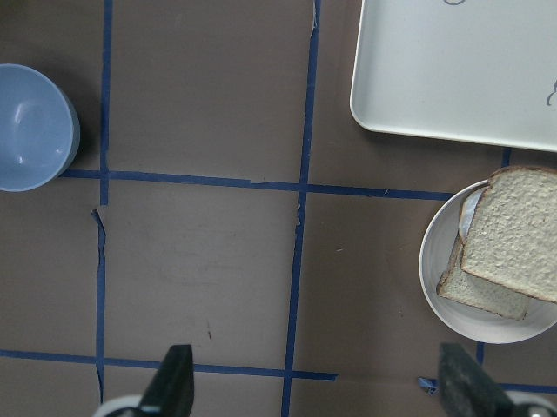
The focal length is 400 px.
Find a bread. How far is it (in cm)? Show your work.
Position in the image: (461, 287)
Opposite edges: (448, 266), (528, 297)
Span in pixels = √((528 - 448)² + (297 - 266)²) = 86 px
Actual span ≈ 10.6 cm
Distance = focal length × actual span / span in pixels = 400 × 10.6 / 86 = 49.3 cm
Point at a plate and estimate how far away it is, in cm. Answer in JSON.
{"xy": [482, 326], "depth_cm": 49.1}
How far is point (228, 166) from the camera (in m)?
0.485
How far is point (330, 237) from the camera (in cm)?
49.5
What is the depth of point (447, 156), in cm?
48.5
